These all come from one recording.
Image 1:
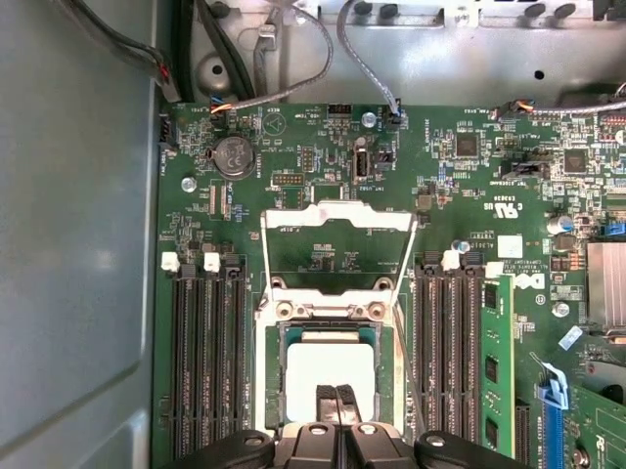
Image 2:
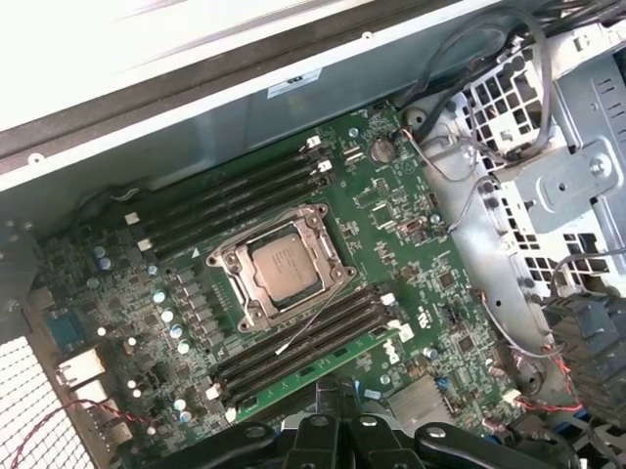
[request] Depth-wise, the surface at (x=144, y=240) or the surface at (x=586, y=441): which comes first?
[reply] surface at (x=144, y=240)
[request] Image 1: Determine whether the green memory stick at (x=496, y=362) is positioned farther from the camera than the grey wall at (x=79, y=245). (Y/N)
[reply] Y
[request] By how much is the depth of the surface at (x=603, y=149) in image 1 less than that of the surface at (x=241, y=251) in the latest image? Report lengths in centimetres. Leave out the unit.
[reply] 8.5
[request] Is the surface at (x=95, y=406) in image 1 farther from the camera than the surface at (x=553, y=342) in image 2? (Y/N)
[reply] N
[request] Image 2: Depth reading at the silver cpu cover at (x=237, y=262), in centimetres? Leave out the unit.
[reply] 29.0
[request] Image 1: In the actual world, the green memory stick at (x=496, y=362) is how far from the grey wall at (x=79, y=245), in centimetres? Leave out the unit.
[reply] 18.3
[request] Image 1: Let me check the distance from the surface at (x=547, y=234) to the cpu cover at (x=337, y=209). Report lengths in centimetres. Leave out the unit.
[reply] 12.7
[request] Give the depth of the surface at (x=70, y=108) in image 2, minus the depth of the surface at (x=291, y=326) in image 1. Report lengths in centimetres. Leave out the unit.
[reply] -5.6
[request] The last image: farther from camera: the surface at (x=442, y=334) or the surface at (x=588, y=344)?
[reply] surface at (x=442, y=334)
